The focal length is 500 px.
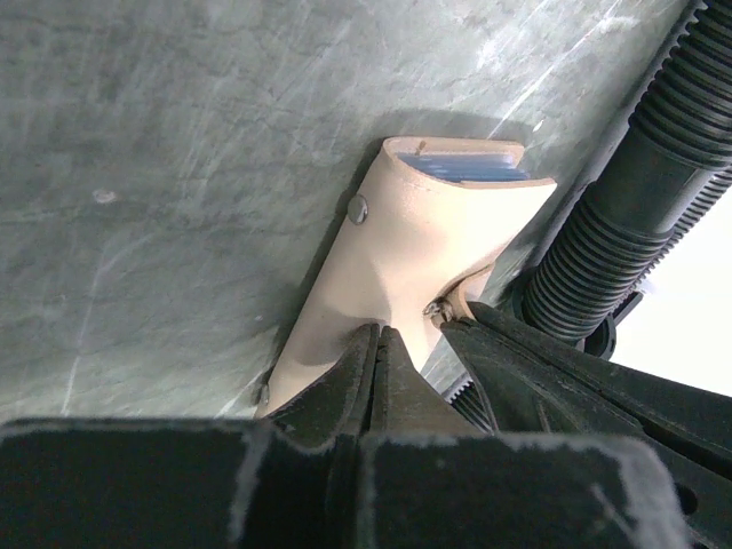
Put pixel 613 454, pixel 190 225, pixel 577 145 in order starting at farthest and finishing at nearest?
pixel 577 145
pixel 190 225
pixel 613 454

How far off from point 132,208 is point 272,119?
2.8 centimetres

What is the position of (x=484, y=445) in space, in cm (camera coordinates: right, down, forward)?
(0.8, 1.2, 3.3)

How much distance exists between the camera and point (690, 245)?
2.496 ft

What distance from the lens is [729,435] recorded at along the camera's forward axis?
0.132m

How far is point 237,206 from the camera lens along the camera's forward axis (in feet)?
0.326

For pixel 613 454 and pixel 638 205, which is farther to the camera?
pixel 638 205

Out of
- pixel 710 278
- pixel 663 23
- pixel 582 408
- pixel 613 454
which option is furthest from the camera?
pixel 710 278

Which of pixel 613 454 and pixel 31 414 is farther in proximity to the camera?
pixel 31 414

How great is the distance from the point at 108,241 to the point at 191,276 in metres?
0.021

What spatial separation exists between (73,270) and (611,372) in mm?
141

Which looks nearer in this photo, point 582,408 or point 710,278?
point 582,408

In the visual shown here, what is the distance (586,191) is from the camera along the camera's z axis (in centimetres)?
23.6

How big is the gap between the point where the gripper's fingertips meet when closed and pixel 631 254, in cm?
14.6

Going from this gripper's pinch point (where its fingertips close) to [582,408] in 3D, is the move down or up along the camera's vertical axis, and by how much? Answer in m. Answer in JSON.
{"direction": "down", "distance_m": 0.021}

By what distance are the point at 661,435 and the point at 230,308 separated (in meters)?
0.126

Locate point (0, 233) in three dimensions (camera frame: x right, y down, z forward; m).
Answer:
(-0.051, -0.006, 0.073)

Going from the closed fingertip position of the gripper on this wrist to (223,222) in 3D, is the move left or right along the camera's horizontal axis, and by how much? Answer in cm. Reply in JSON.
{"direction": "left", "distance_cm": 3.3}

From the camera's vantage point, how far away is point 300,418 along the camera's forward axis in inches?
3.15

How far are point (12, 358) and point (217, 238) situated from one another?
0.040m

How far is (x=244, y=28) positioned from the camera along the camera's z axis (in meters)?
0.075

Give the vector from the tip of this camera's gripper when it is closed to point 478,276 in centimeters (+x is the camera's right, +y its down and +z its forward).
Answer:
(3.2, -1.8, 1.1)

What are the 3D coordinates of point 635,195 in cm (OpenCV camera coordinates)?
(11.9, -3.5, 20.9)

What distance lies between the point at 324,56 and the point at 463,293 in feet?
0.301

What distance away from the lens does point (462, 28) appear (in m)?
0.106

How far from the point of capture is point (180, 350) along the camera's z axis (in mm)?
120

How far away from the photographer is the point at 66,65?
6.4cm
